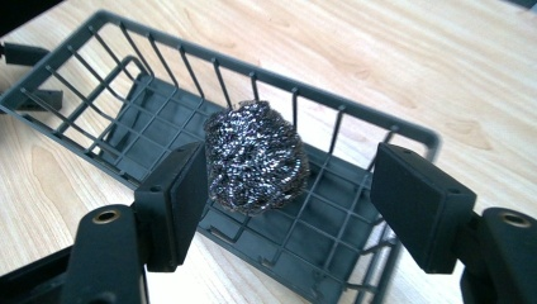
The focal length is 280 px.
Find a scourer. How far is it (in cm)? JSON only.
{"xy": [256, 155], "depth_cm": 13.1}
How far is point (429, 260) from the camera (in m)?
0.071
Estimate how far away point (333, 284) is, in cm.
17.4
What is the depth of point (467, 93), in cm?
25.0
